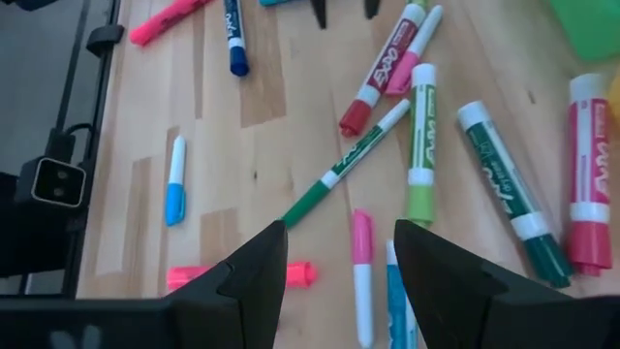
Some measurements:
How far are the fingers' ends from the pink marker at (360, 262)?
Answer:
4.2 inches
